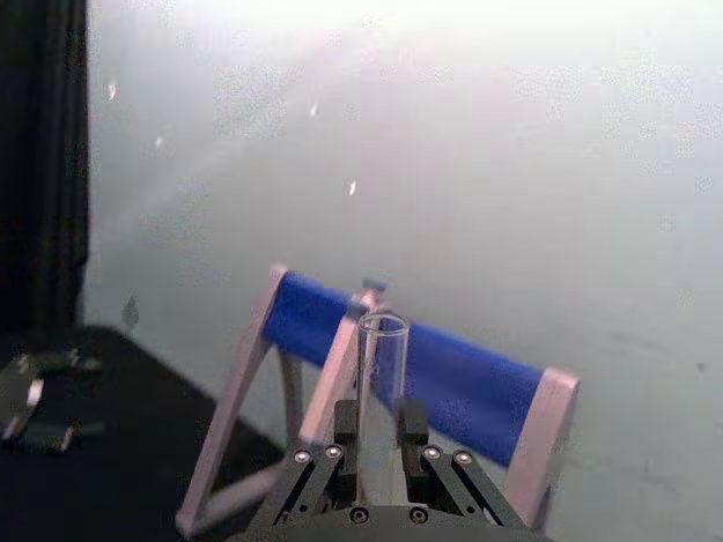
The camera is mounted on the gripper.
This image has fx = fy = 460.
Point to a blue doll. blue doll not found
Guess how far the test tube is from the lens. 14.3 cm
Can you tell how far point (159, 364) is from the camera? 78.4 cm
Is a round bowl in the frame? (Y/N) N
